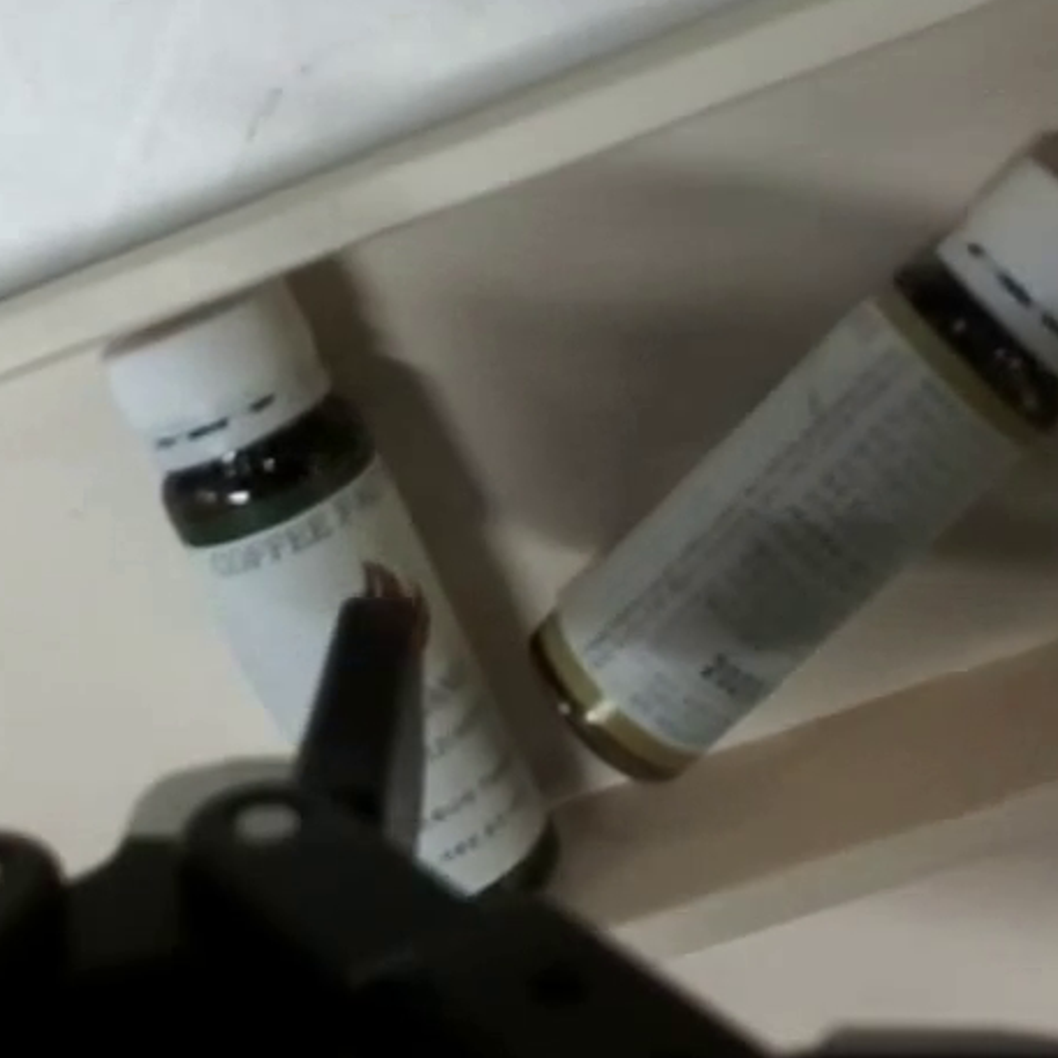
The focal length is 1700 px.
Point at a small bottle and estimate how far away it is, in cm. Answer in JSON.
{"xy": [915, 406], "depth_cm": 17.5}
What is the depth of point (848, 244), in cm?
19.0
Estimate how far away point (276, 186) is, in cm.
19.1
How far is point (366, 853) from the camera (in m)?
0.113
